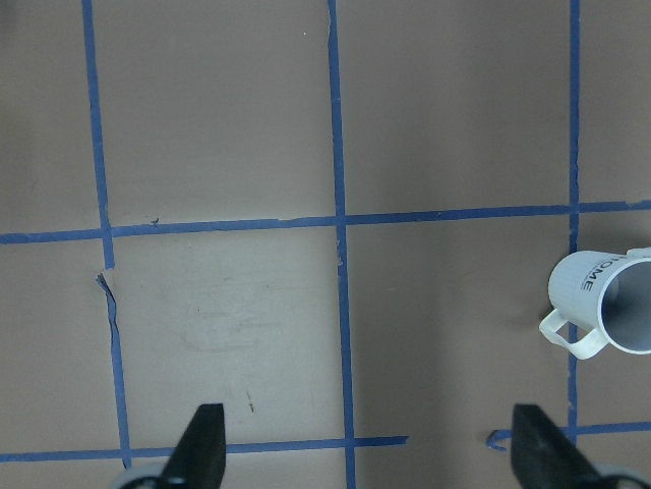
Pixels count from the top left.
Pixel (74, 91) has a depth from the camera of 46.7 cm.
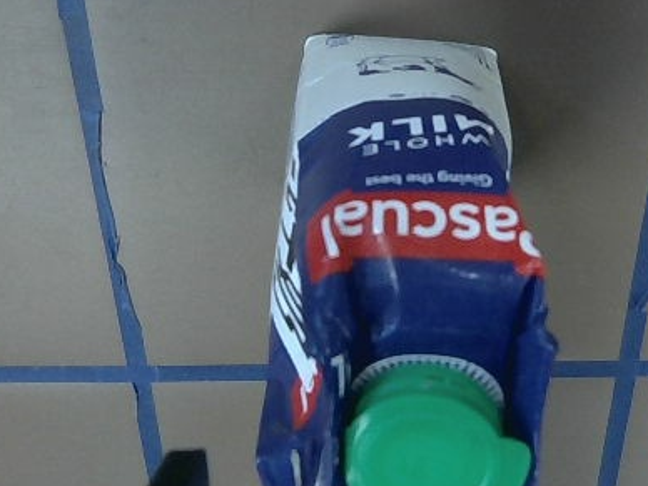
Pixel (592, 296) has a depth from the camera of 35.5 cm.
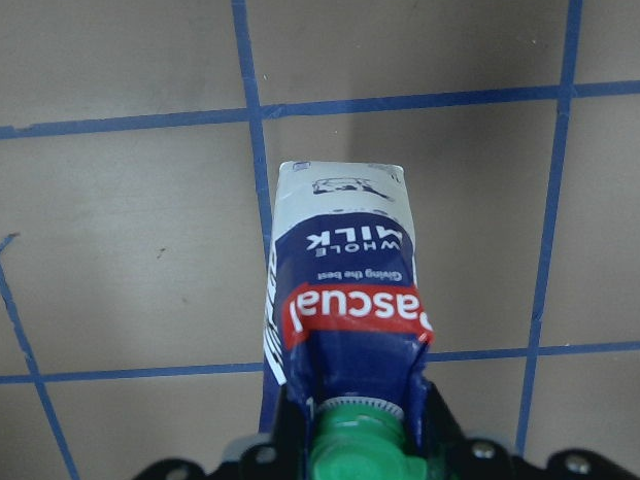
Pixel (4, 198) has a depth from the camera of 39.9 cm.
